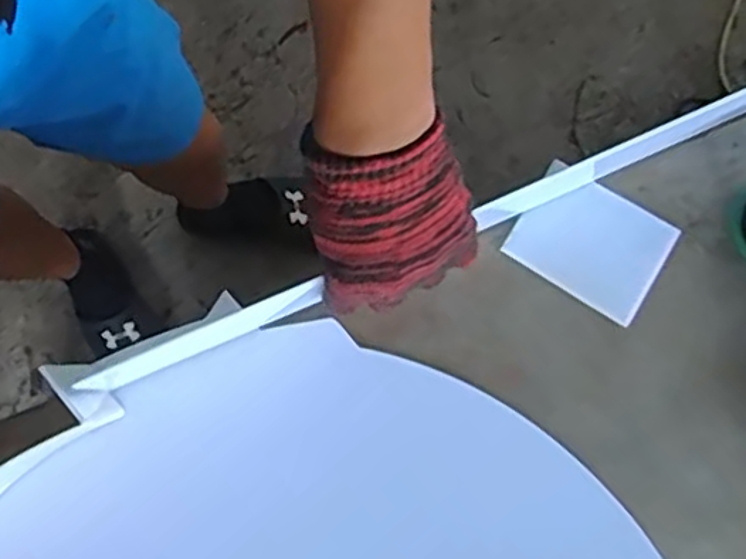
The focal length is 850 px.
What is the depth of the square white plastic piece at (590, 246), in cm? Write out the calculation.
Edges: (520, 215), (650, 290)
Real size: about 10.7 cm
Size in pixels = sqrt((650 - 520)^2 + (290 - 215)^2) = 150 px
Depth = focal length * real size / size in pixels = 850 * 10.7 / 150 = 60.6 cm
